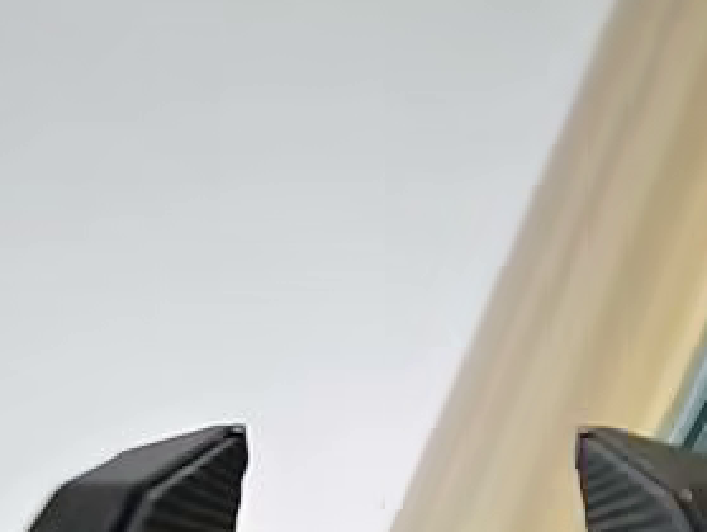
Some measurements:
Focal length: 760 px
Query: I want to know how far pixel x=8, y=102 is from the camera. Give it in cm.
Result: 54.0 cm.
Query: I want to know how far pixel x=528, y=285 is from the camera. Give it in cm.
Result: 52.2 cm.
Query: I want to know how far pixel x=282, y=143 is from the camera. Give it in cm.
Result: 55.1 cm.
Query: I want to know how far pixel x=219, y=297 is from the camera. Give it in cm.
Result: 54.8 cm.
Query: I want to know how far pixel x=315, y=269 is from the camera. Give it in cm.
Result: 55.3 cm.
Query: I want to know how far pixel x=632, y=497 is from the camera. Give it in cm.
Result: 7.7 cm.
